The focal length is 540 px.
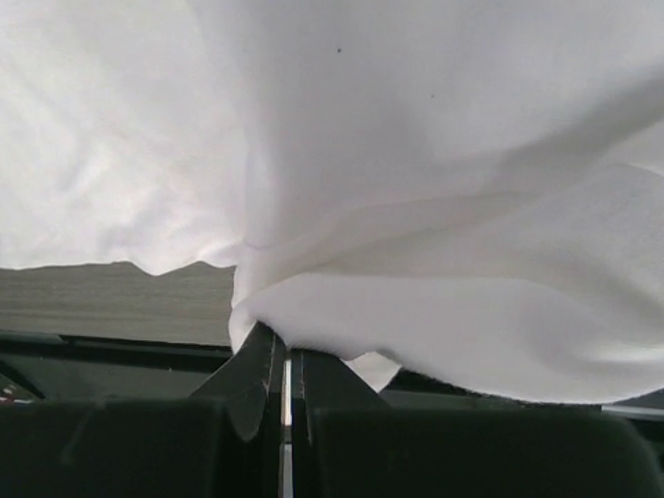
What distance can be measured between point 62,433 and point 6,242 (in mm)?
277

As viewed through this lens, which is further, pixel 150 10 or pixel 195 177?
pixel 195 177

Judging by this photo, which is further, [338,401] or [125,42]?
[125,42]

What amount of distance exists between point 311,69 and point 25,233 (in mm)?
181

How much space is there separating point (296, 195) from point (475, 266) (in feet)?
0.207

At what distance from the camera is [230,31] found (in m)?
0.141

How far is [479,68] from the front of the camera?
13.6 cm

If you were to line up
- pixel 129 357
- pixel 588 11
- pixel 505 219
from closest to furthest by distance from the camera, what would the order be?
1. pixel 588 11
2. pixel 505 219
3. pixel 129 357

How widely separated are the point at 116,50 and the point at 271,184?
0.062 metres

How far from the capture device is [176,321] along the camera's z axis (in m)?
0.300

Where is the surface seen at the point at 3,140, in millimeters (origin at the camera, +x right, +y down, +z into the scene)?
(-127, -42, 201)

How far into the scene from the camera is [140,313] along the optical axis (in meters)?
0.303

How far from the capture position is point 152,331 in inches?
12.60

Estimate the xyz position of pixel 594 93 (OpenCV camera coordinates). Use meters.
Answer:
(0.063, -0.038, 0.134)

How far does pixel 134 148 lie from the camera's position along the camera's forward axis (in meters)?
0.187

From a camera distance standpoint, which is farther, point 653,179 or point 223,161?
point 223,161

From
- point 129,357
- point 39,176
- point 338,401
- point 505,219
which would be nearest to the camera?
point 338,401

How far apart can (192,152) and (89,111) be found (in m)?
0.038

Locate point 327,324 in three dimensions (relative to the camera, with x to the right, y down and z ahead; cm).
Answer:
(-0.1, 1.8, 13.0)

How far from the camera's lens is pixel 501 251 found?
177 mm

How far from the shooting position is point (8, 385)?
46.9cm

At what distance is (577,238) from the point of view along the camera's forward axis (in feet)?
0.555

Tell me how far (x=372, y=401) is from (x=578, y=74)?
95 mm
